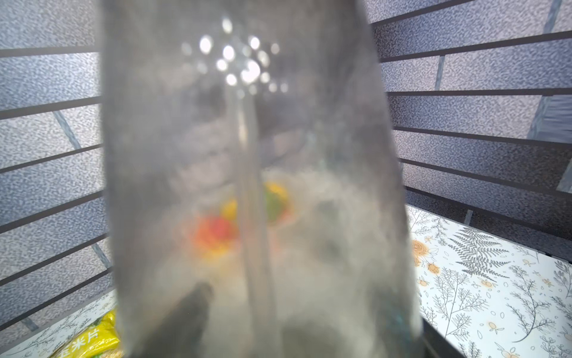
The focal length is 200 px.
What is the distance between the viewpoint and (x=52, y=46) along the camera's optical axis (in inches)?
14.41

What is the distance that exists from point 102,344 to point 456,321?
0.59 meters

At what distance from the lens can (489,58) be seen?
41.2 centimetres

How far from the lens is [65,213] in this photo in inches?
16.77

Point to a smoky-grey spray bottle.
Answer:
(247, 186)

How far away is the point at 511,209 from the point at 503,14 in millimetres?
391

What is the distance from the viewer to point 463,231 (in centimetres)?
47.4

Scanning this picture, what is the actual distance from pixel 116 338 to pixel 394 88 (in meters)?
0.81

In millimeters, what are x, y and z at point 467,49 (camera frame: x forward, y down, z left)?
(433, -260, -386)

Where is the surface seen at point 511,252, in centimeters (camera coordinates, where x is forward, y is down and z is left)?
(41.3, 14.4, -46.0)

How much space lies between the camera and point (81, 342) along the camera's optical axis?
13.25 inches

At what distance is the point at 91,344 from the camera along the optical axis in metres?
0.34

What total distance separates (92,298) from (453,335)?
753mm

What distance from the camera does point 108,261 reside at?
496mm

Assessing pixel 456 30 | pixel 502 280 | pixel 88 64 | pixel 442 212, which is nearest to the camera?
pixel 502 280

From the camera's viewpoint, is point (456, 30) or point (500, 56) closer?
point (500, 56)

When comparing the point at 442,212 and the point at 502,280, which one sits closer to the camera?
the point at 502,280

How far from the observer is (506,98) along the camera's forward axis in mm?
414
